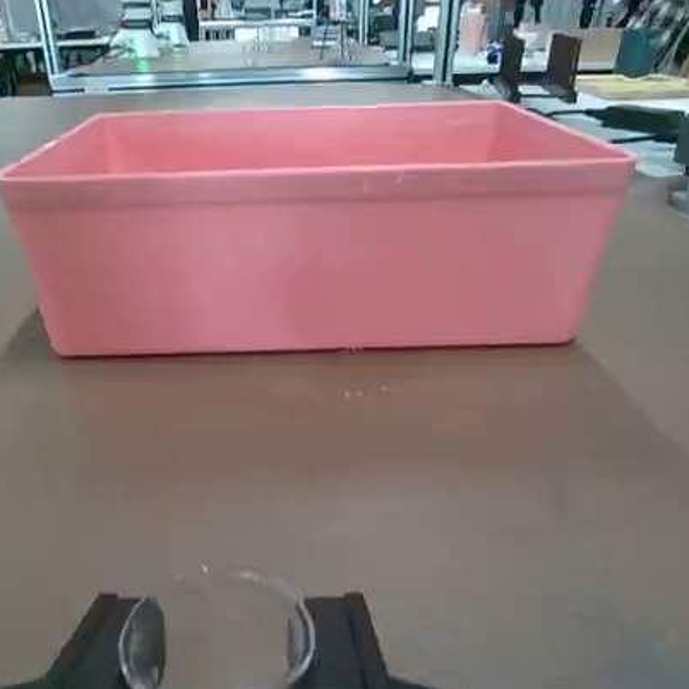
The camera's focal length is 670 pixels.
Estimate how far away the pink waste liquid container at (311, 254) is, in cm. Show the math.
True size ≈ 30.1 cm
Edge pixels: (17, 236), (613, 220)
Apparent size = √((613 - 17)² + (236 - 220)²) = 596 px
Distance from the camera = focal length · true size / apparent size = 670 · 30.1 / 596 = 33.8 cm
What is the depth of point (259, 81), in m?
2.115
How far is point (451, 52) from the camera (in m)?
1.583
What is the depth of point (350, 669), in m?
0.115
